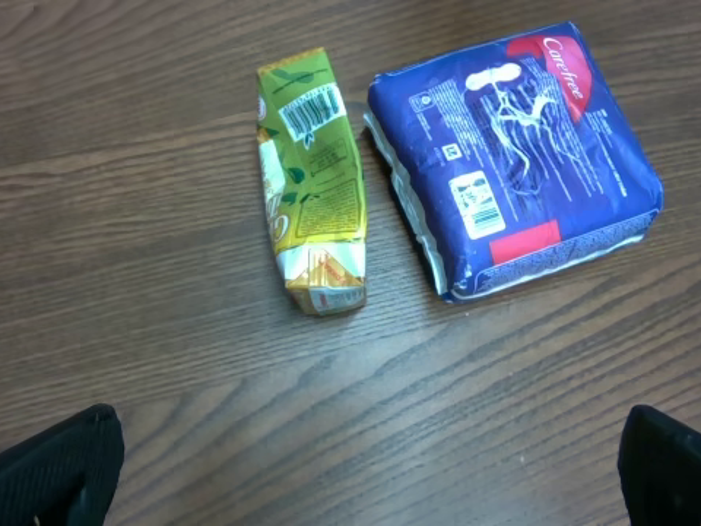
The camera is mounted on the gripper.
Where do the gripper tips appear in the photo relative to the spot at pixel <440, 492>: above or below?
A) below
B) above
B
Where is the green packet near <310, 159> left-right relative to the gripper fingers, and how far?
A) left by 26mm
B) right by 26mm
A
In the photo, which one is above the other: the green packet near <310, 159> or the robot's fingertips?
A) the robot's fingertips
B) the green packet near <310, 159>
B
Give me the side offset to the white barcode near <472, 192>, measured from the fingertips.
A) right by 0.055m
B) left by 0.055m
A
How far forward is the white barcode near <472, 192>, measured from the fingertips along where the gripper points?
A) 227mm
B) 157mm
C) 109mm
B
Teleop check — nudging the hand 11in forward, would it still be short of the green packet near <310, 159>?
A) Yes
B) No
B
